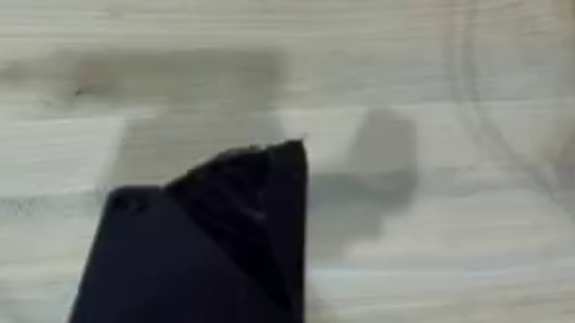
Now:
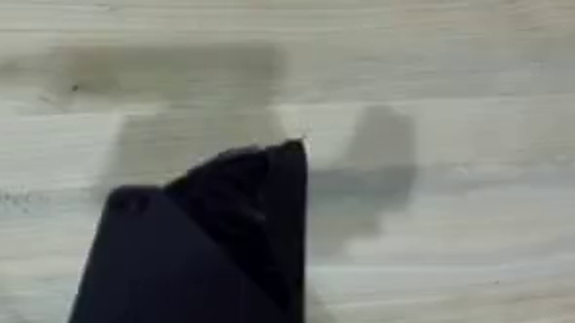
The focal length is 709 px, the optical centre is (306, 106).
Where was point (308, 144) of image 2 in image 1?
[309, 146]
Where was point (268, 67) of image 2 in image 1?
[270, 71]
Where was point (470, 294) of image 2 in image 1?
[473, 298]
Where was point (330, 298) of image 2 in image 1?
[332, 302]
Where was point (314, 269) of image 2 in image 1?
[315, 272]
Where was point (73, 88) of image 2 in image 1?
[75, 92]
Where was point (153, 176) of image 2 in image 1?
[154, 177]
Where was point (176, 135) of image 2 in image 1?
[179, 139]
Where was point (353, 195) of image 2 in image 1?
[356, 199]
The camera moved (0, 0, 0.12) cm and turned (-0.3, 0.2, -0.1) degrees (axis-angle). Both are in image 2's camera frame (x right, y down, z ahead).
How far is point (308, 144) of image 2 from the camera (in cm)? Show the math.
Match in image 1: (309, 146)
Lens distortion: small
Corrected for the turn = (309, 146) rotated by (0.3, -0.2, 0.1) degrees = (306, 142)
Parallax in x = 306 - 308 = -2 px, too small to triangulate
Depth by eye ≈ 48.0 cm
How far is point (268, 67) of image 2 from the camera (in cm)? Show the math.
Match in image 1: (270, 71)
Lens distortion: small
Corrected for the turn = (270, 71) rotated by (0.3, -0.2, 0.1) degrees = (268, 67)
Parallax in x = 268 - 268 = 0 px, too small to triangulate
Depth by eye ≈ 47.5 cm
